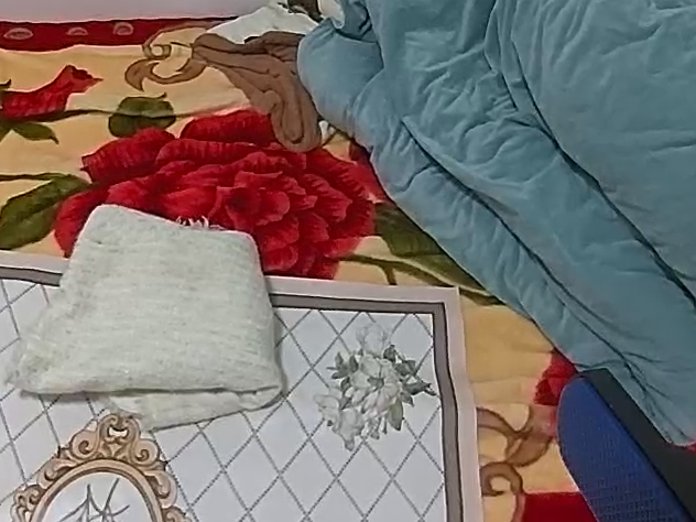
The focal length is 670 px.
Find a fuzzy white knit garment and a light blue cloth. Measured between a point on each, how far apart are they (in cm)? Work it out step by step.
Fuzzy white knit garment: at (159, 322), depth ≈ 72.0 cm
Light blue cloth: at (587, 108), depth ≈ 72.6 cm
Difference in the image plane ≈ 54.9 cm
Depth difference = 72.6 - 72.0 = 0.6 cm
Total distance = sqrt(difference in the image plane^2 + depth difference^2) = sqrt(54.9^2 + 0.6^2) = 54.9 cm
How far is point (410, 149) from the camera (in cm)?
93.1
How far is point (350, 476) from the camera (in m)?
0.66
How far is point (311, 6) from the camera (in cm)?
121.2
